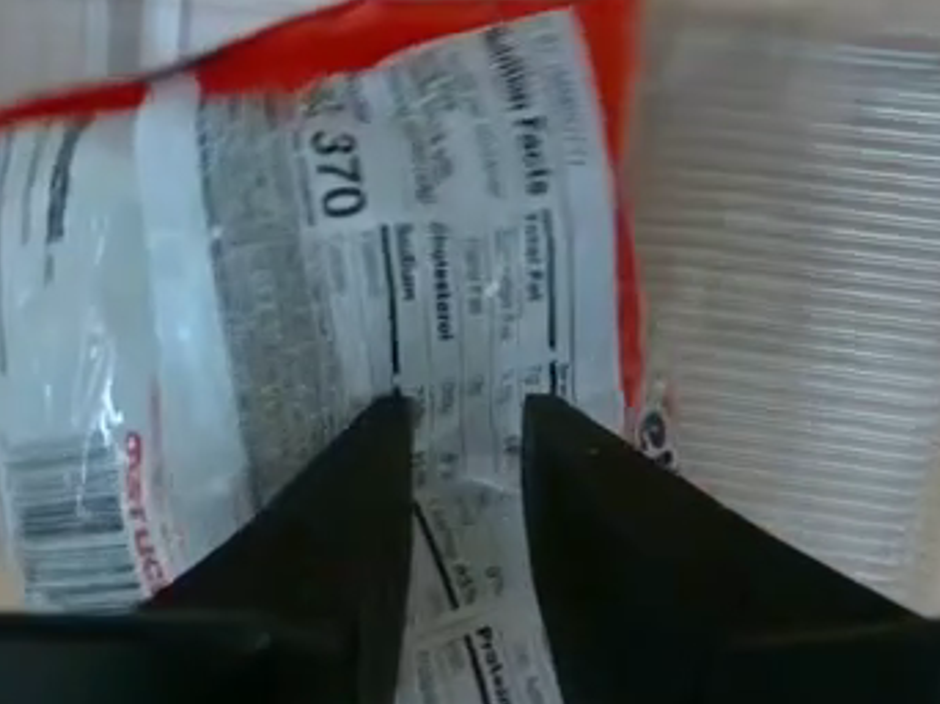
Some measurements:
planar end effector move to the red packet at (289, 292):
Left: 2cm, up: 1cm.
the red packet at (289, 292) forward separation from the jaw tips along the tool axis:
1cm.
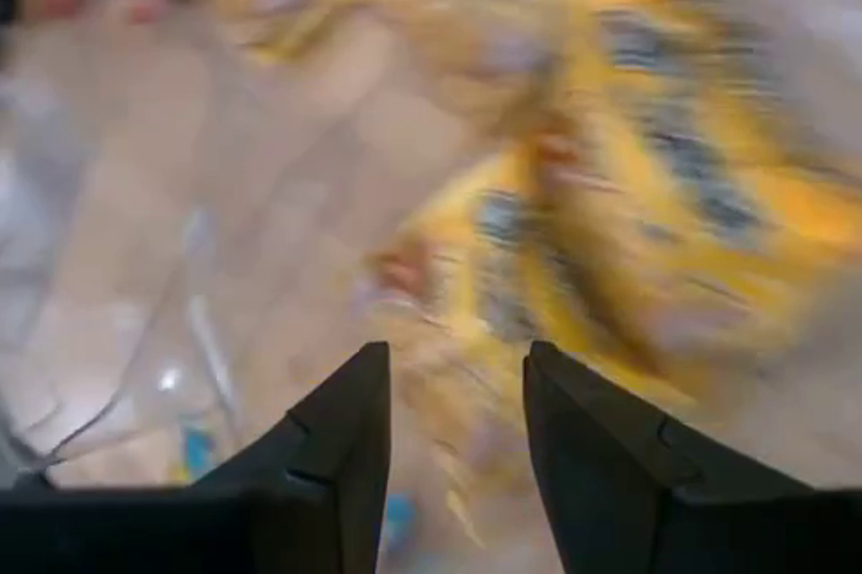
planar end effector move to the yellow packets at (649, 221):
Right: 7cm, up: 1cm.
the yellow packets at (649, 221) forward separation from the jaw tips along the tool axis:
9cm.
